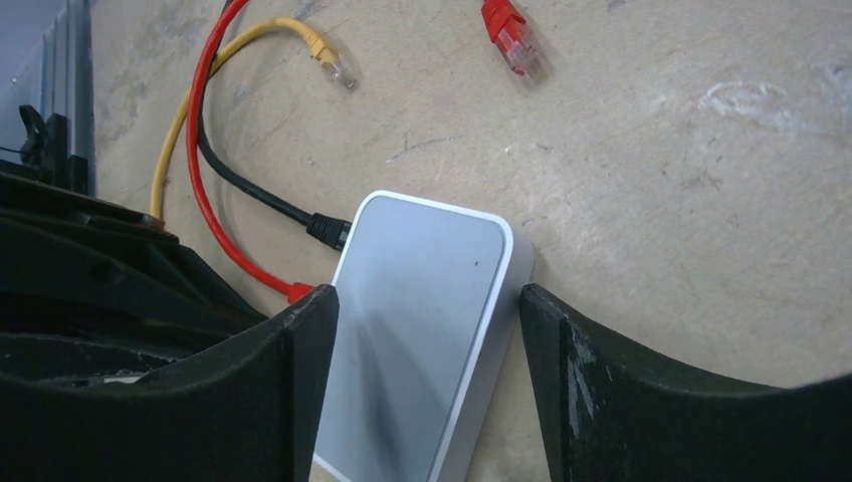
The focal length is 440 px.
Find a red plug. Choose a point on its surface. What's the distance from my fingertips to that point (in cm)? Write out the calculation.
Where the fingertips would meet: pixel (428, 324), depth ≈ 14.8 cm
Red plug: pixel (509, 34), depth ≈ 17.0 cm
Forward = object depth - fingertip depth = 17.0 - 14.8 = 2.2 cm
Right of the fingertips ≈ 3.2 cm
Down from the fingertips ≈ -10.9 cm
Total distance = √(forward² + right² + down²) = √(2.2² + 3.2² + (-10.9)²) = 11.6 cm
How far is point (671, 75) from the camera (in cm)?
14.6
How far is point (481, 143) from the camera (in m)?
0.179
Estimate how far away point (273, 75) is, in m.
0.269
